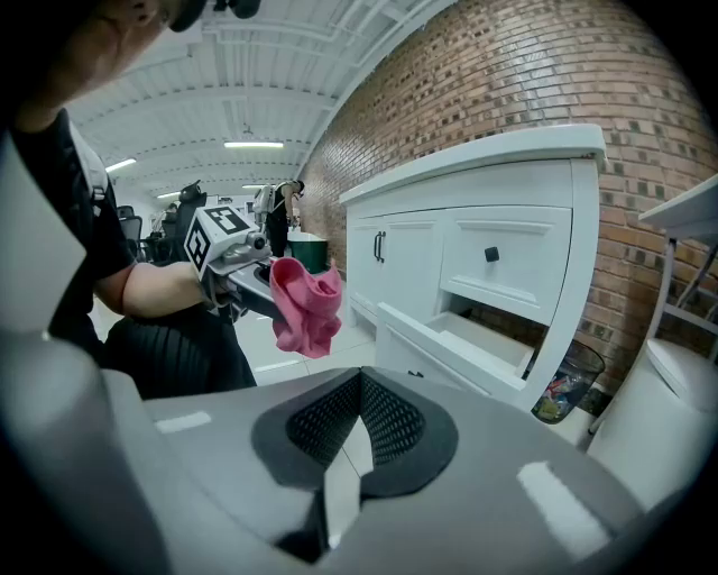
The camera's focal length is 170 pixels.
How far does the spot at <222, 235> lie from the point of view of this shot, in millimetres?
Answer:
around 163 millimetres
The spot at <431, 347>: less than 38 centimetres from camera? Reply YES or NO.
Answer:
YES
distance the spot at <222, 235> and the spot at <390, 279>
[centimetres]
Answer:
around 56.2 centimetres
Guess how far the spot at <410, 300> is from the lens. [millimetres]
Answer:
around 574 millimetres
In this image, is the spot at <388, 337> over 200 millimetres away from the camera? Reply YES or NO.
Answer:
YES
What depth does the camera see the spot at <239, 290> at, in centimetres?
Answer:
around 17.7 centimetres
